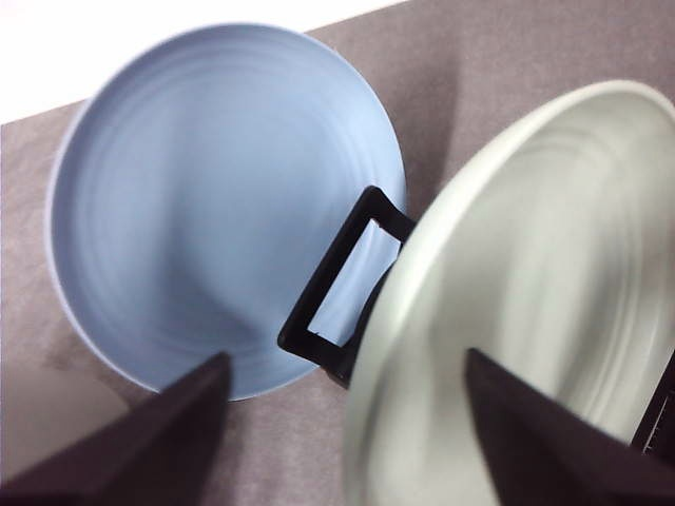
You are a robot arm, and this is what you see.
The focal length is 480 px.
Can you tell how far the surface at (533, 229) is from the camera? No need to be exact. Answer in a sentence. It's roughly 18 cm from the lens.
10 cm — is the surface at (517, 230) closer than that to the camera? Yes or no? no
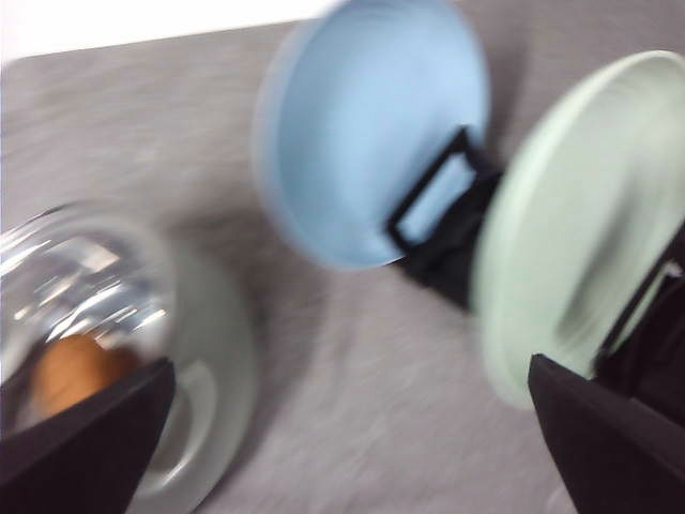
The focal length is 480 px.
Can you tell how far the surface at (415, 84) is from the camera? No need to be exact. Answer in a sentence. It's roughly 38 cm from the lens.
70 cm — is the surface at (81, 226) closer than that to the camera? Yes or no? yes
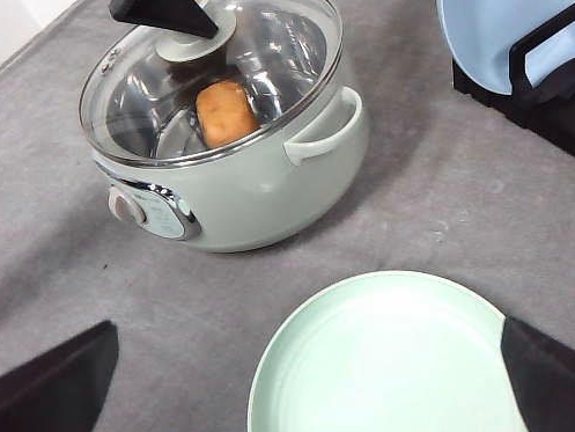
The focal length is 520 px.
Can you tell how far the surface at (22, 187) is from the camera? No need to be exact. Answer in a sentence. It's roughly 66 cm from the lens.
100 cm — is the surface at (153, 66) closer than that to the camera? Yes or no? yes
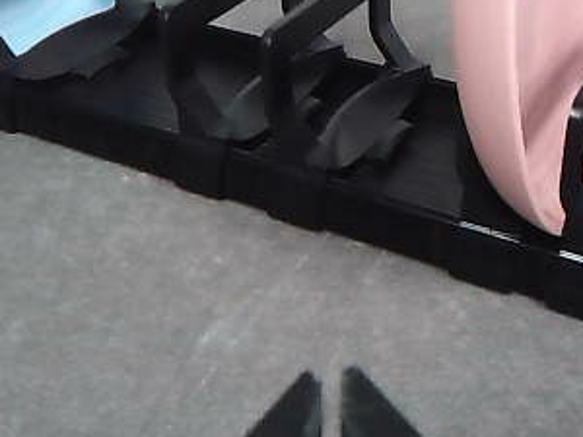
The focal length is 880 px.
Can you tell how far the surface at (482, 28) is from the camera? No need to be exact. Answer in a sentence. It's roughly 24 cm from the lens.
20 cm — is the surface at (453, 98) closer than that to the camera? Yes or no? no
